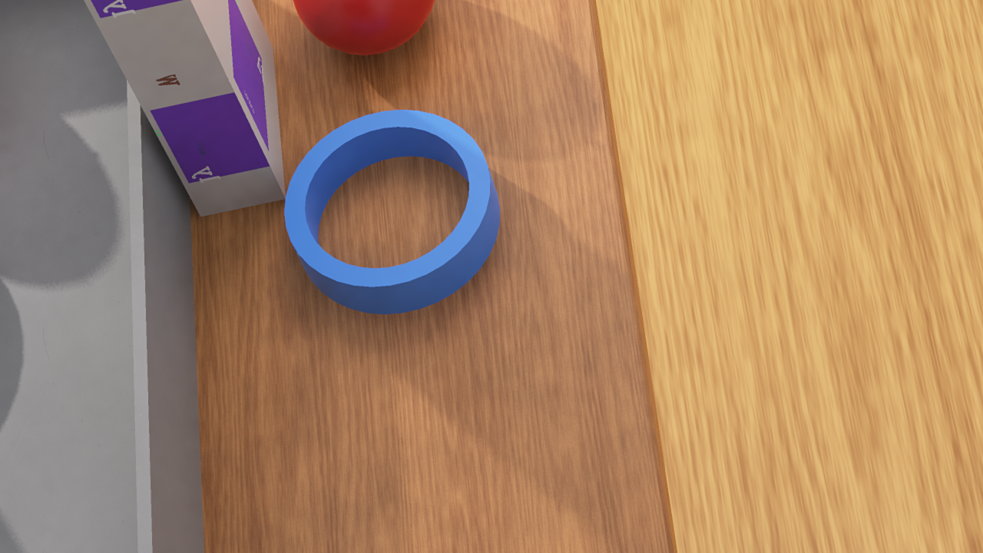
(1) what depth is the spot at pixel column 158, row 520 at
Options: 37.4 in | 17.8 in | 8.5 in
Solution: 37.4 in
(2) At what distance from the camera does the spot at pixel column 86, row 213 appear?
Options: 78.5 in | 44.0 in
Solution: 44.0 in
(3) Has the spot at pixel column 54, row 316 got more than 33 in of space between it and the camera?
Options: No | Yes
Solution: Yes
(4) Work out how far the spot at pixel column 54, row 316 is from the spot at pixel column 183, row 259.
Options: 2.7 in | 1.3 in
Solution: 2.7 in
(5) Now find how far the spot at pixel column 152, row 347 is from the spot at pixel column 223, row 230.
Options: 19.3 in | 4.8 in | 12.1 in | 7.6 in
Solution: 4.8 in
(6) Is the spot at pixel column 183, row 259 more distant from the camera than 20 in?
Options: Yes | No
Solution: Yes
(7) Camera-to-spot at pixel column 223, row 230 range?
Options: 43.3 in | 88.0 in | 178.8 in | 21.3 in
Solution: 43.3 in
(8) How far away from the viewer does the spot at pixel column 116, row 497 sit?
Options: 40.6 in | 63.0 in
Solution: 40.6 in
